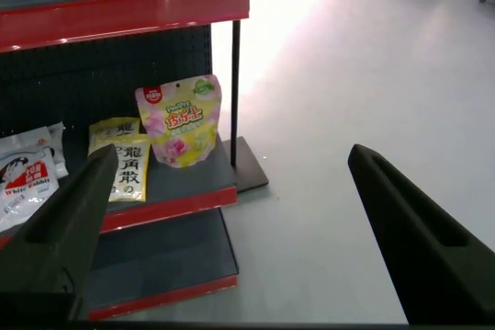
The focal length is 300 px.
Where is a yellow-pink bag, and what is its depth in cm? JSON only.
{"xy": [178, 119], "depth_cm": 63.2}
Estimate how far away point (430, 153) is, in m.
1.454
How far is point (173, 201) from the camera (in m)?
0.664
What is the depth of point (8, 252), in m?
0.073
